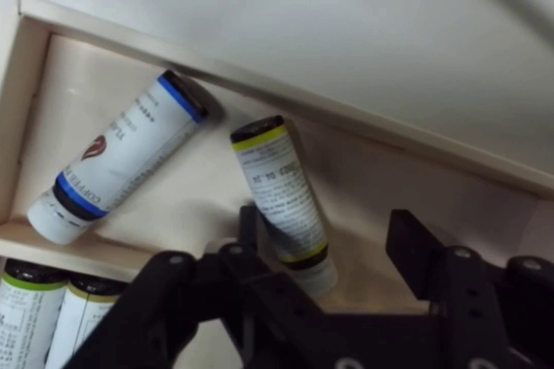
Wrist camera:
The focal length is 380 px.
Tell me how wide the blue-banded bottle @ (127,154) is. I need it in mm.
About 24mm across.

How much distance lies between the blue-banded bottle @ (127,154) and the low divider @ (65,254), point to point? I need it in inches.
Best guess: 1.8in.

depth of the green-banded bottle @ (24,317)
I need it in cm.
That's 14.5cm.

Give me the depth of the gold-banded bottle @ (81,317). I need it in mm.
It's 150mm away.

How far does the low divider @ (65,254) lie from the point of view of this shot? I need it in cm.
Estimated at 14.4cm.

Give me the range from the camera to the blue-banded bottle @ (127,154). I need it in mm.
138mm.

